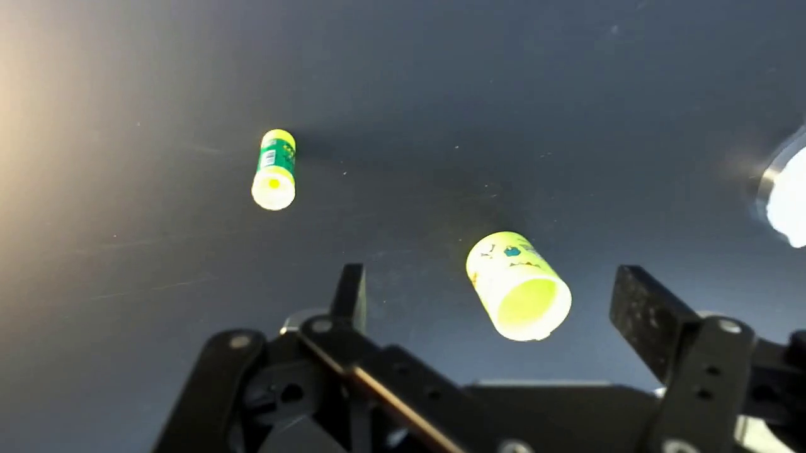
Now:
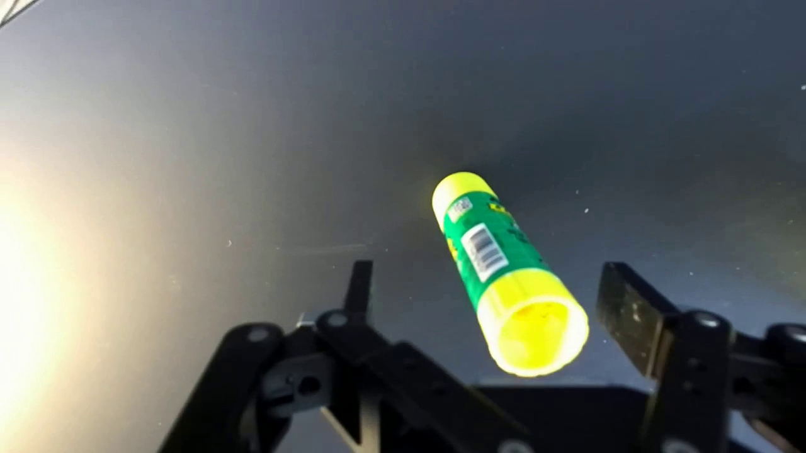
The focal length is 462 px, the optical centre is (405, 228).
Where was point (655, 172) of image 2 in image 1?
[382, 164]
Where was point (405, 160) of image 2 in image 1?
[253, 113]
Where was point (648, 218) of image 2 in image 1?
[376, 188]
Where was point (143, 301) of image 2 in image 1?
[69, 141]
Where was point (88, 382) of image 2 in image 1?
[9, 181]
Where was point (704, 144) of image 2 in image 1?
[408, 158]
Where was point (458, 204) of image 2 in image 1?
[270, 141]
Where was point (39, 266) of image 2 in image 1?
[9, 98]
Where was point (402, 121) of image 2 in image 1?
[256, 93]
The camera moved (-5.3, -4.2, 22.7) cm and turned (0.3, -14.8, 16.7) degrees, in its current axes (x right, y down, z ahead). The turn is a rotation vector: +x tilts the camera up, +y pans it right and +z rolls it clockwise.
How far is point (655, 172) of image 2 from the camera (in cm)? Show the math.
In image 1: (382, 164)
Lens distortion: small
Without the rotation = (382, 164) rotated by (-0.3, 14.8, -16.7) degrees = (483, 157)
Parallax in x = 483 - 655 = -172 px
Pixels from centre = 483 - 405 = 78 px
Depth = (focal length × move right - pixels from centre × move ahead) / parallax = (462 × (-5.3) - 78 × 22.7) / (-172) = (-2448.6 - 1770.6) / (-172) = -4219.2 / (-172) = 24.5 cm
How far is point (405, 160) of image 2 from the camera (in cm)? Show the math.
In image 1: (253, 113)
Lens distortion: small
Without the rotation = (253, 113) rotated by (-0.3, 14.8, -16.7) degrees = (352, 151)
Parallax in x = 352 - 405 = -53 px
Pixels from centre = 352 - 405 = -53 px
Depth = (focal length × move right - pixels from centre × move ahead) / parallax = (462 × (-5.3) - (-53) × 22.7) / (-53) = (-2448.6 - (-1203.1)) / (-53) = -1245.5 / (-53) = 23.5 cm
